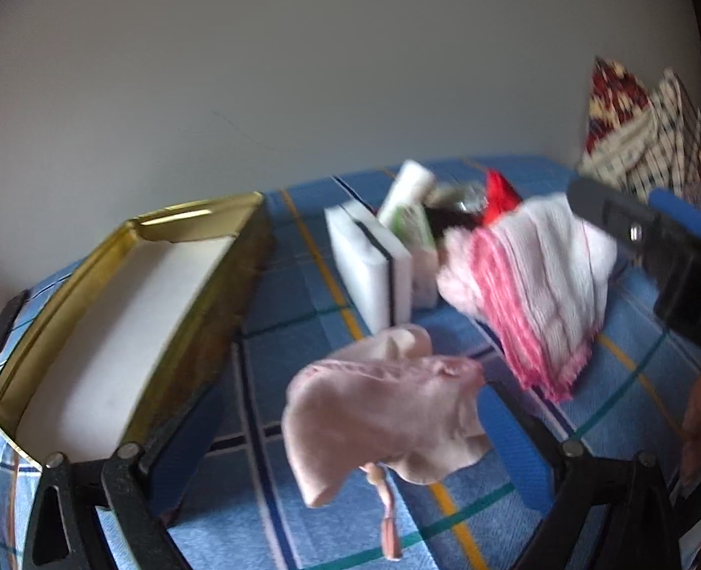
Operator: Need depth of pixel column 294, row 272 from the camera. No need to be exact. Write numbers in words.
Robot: twenty-five centimetres
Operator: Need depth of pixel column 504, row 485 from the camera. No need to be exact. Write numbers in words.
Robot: eleven centimetres
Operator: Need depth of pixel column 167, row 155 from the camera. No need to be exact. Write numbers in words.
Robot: thirty-three centimetres
